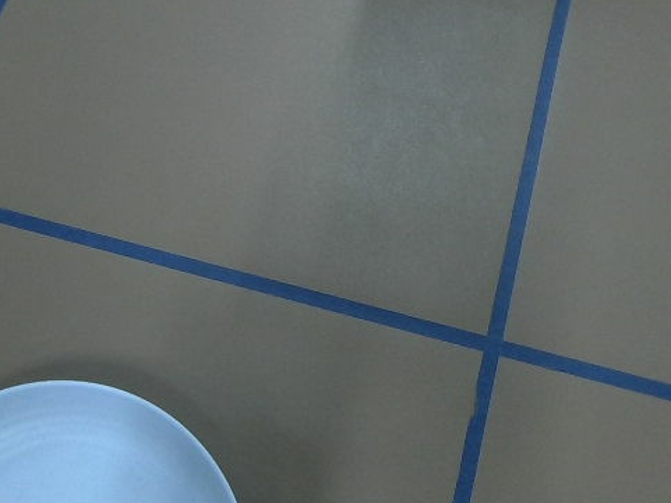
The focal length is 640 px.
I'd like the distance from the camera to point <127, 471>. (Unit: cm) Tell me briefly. Approximately 38.3 cm.
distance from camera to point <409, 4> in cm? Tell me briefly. The depth is 47.5 cm.
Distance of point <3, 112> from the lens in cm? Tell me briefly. 44.4 cm from the camera.
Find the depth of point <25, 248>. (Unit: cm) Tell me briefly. Estimated at 41.9 cm.
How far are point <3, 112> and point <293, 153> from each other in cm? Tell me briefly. Around 20.8 cm, point to point.
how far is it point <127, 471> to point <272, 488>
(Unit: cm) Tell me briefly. Best guess: 8.8 cm.
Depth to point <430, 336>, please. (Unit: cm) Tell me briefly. Somewhere near 41.2 cm.
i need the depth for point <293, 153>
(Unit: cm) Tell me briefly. 44.2 cm, roughly.
